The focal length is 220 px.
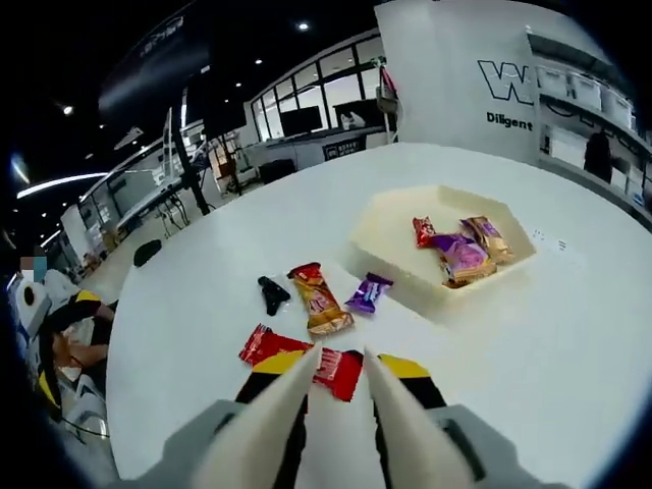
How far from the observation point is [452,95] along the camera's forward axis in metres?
1.550

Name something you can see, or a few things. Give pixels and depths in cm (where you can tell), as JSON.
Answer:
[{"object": "cream tray", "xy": [392, 245], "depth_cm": 23.2}, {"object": "white table", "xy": [530, 335]}, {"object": "red wrapper", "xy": [327, 369], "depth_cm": 12.9}]

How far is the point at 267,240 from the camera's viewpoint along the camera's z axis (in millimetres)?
310

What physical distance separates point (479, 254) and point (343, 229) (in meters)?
0.186

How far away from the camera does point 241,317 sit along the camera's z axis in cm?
19.6

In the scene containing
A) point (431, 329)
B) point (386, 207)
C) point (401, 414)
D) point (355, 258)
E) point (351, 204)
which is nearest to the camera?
point (401, 414)

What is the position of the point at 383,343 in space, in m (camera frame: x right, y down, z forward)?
(0.035, 0.066, 0.149)

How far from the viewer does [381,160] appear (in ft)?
2.008

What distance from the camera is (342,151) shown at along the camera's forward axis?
1983 mm

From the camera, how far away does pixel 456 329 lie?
0.143 meters

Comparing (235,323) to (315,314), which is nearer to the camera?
(315,314)

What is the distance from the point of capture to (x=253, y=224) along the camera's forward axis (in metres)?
0.375

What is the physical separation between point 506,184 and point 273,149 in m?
2.579

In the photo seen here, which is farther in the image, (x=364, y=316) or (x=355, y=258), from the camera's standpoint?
(x=355, y=258)

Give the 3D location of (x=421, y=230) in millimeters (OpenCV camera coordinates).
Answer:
(93, -28, 223)

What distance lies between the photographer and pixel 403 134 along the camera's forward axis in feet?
6.877

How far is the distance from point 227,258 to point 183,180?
0.563 metres

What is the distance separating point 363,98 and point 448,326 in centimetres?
371.0
